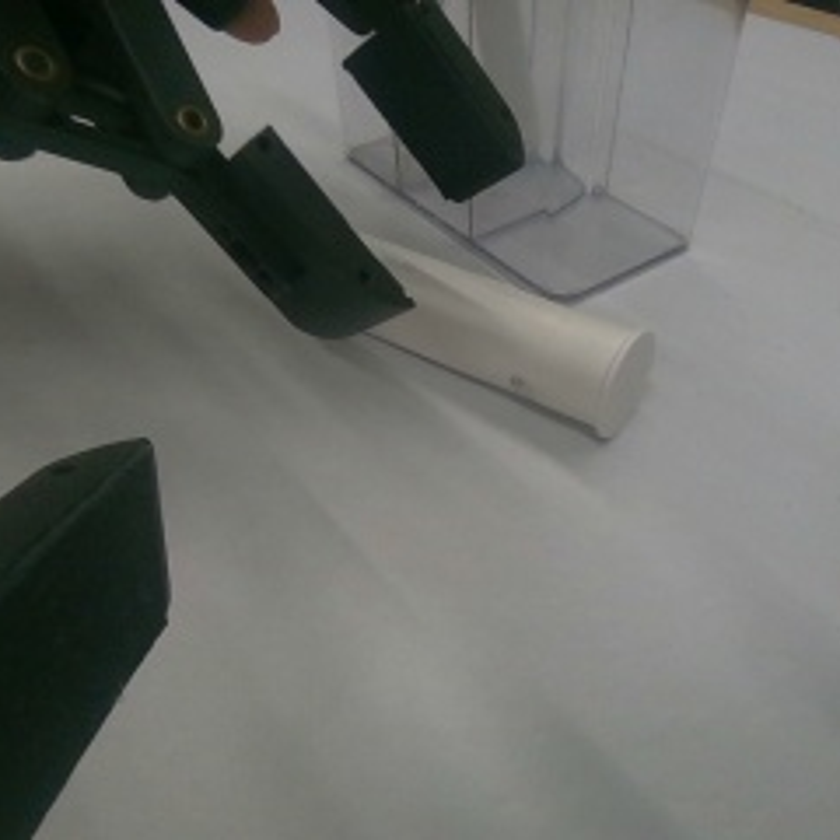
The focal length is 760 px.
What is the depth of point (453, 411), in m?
0.191
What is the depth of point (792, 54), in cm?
36.8
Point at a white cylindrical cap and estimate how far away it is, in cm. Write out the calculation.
Pixel: (561, 358)
Edges: (483, 378), (513, 288)
Apparent size = √((513 − 483)² + (378 − 288)²) = 95 px
True size ≈ 2.3 cm
Distance = focal length × true size / apparent size = 760 × 2.3 / 95 = 18.4 cm
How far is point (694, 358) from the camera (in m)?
0.204
